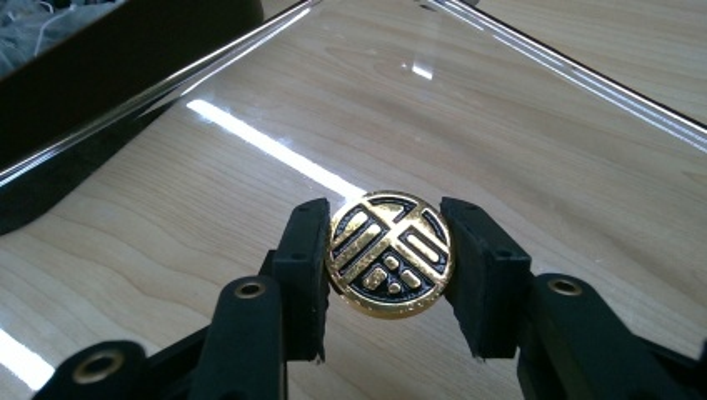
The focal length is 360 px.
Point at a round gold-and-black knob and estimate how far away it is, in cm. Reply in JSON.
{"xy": [392, 242], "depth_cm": 8.8}
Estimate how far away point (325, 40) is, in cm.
25.8
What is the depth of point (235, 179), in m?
0.198
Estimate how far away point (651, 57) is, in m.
0.231
